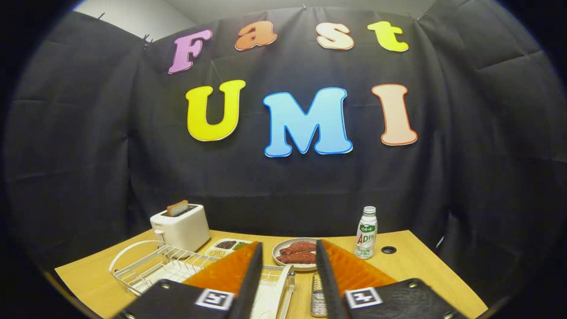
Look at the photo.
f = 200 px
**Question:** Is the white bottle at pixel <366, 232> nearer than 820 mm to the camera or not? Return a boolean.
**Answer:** True

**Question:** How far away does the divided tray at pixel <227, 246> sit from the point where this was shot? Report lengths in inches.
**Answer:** About 24.4 in.

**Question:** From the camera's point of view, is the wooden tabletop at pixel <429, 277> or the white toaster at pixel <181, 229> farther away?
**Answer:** The white toaster.

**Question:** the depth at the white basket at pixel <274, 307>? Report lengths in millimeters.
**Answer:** About 217 mm.

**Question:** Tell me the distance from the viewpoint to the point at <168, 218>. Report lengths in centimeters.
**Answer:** About 51.8 cm.

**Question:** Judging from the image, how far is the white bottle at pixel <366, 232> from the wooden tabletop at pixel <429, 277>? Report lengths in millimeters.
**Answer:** About 257 mm.

